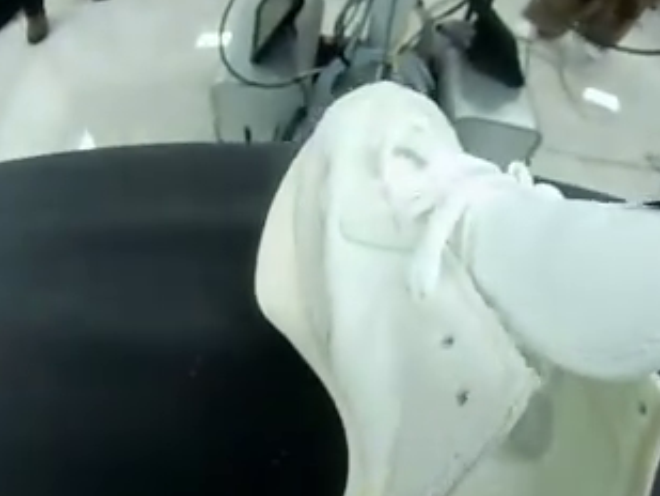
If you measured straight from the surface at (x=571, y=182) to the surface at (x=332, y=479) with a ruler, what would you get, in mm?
Roughly 1411 mm
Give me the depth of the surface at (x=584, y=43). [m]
Roughly 1.785 m
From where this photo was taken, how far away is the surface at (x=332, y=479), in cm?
Roughly 20.2 cm
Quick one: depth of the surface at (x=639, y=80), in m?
Roughly 1.742 m
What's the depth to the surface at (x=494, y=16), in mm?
Roughly 938 mm
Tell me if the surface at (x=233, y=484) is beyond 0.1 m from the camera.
Yes
